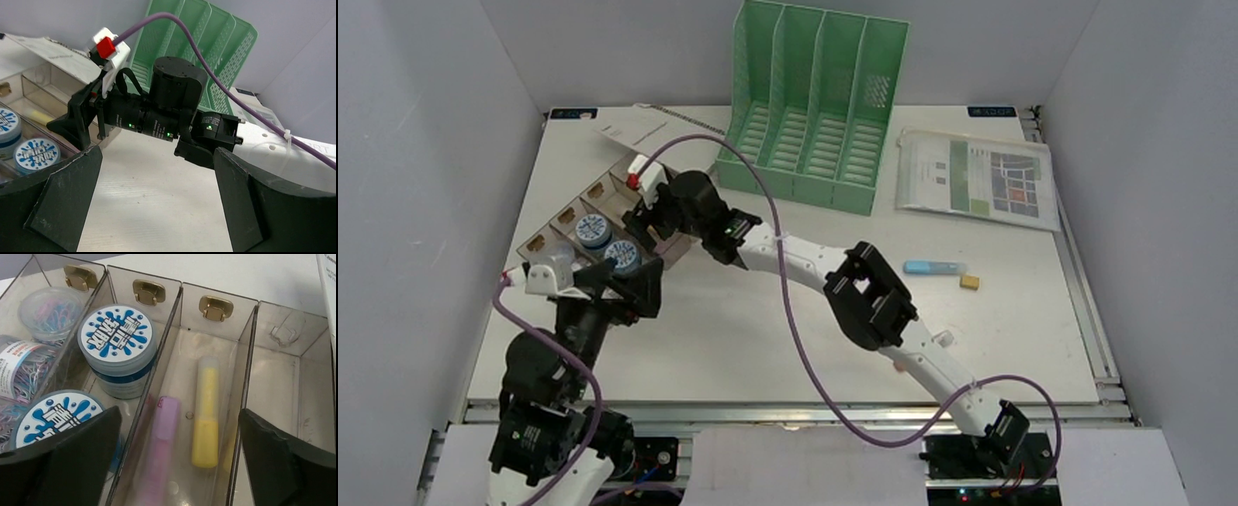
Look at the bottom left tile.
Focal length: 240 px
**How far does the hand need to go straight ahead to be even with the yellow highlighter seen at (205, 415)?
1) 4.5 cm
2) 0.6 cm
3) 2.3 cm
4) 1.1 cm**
1

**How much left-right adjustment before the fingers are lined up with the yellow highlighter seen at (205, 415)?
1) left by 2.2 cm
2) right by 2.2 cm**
2

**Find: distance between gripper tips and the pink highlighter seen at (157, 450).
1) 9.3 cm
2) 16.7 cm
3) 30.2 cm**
1

